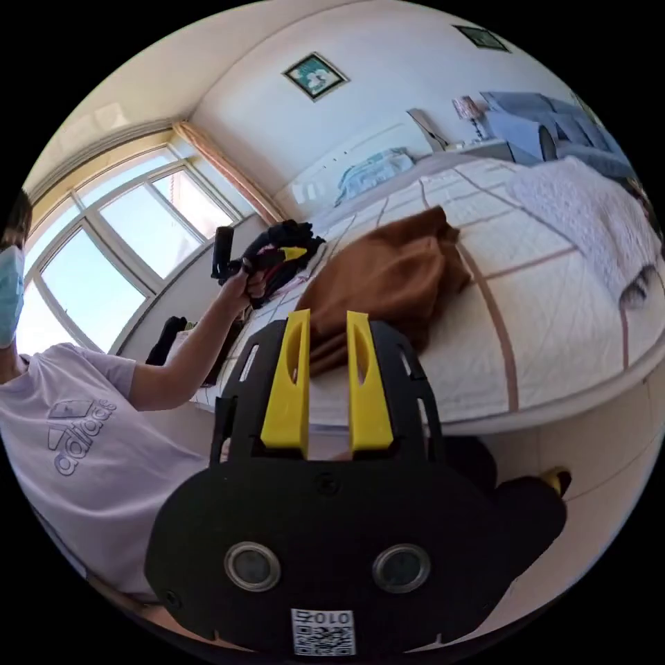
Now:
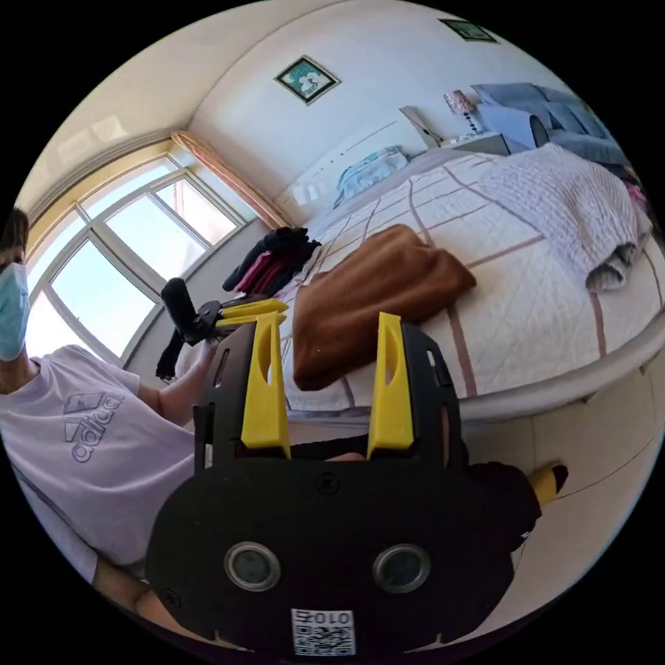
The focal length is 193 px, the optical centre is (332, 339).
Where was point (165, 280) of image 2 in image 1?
[158, 273]
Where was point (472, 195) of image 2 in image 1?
[494, 200]
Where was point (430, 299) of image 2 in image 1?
moved
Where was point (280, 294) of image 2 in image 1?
[281, 292]
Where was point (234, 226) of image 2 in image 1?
[230, 221]
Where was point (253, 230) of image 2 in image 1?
[250, 226]
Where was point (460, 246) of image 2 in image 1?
[492, 251]
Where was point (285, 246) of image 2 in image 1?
[290, 239]
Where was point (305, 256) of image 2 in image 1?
[310, 253]
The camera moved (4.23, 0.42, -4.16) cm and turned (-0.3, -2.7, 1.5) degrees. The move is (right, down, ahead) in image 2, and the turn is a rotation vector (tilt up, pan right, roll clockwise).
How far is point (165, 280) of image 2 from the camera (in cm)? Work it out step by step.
In image 1: (158, 273)
Lens distortion: too large to triangulate
Depth by eye ≈ 119.4 cm
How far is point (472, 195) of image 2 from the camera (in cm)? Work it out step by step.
In image 1: (494, 200)
Lens distortion: too large to triangulate
Depth by eye ≈ 28.2 cm
